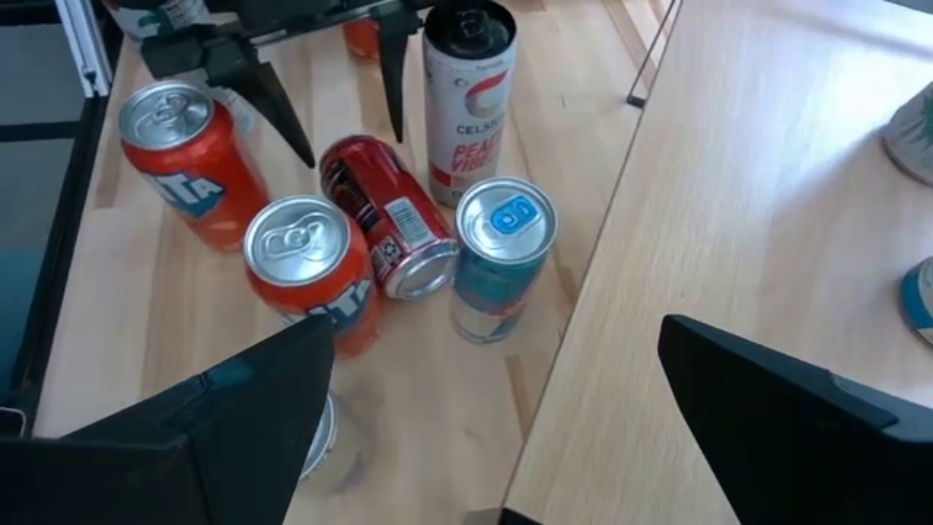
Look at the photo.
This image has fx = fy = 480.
Input: For the gripper to back away from the white can located at (470, 101), is the correct image-space direction up or down?
Output: down
Input: Seen in this image, does the fallen red can located at (388, 219) lie left or right of the gripper?
Output: left
Input: Hey, in this wrist-cam shot, is the white can located at (470, 101) down or up from the fallen red can located at (388, 219)?
Output: up
Input: Vertically in the image, from the white can located at (470, 101) to the blue-topped can located at (502, 255): up or down?
Output: down
